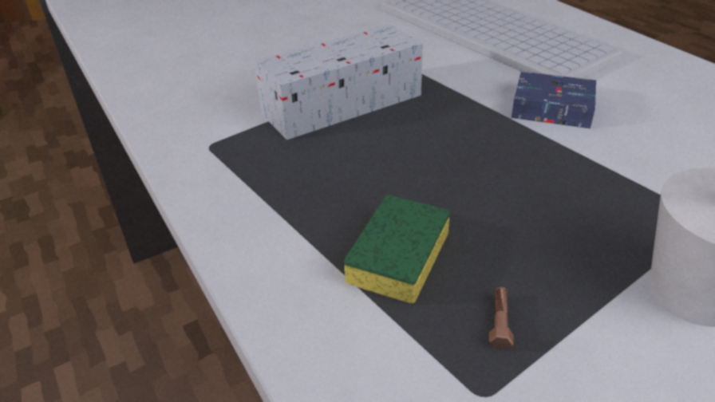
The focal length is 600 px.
- How far is the sponge seen at 397,248 to the spot at pixel 673,305?
Options: 94 centimeters | 45 centimeters | 22 centimeters
- 22 centimeters
- Give the depth of the bolt seen at 501,329 relative to the camera.
Options: 22 centimeters | 11 centimeters | 45 centimeters | 93 centimeters
- 45 centimeters
- Based on this photo, what's the distance between the box seen at 555,100 and the bolt seen at 501,329?
Options: 4 centimeters | 9 centimeters | 17 centimeters | 34 centimeters
- 34 centimeters
